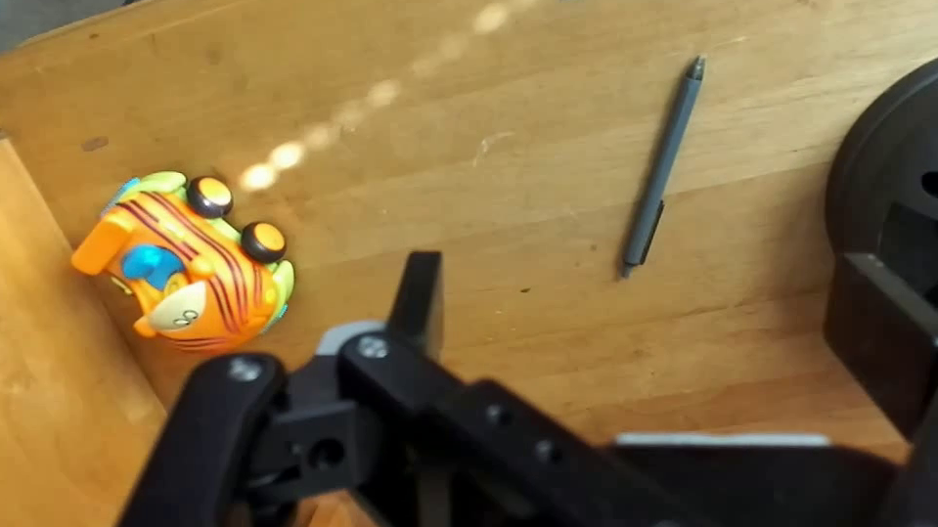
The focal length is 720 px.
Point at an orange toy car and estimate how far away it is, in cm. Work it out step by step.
Location: (206, 275)
Edge pixels: (112, 199), (265, 329)
Apparent span = sqrt((265 - 112)^2 + (329 - 199)^2) = 201 px
True span: about 11.9 cm
Distance = focal length * true span / apparent span = 720 * 11.9 / 201 = 42.6 cm
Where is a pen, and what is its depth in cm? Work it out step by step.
Location: (650, 206)
Edge pixels: (627, 276), (700, 56)
Apparent span = sqrt((700 - 627)^2 + (276 - 56)^2) = 232 px
True span: about 14.2 cm
Distance = focal length * true span / apparent span = 720 * 14.2 / 232 = 44.1 cm
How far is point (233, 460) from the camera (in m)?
0.090
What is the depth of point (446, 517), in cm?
10.0
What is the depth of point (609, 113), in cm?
41.3
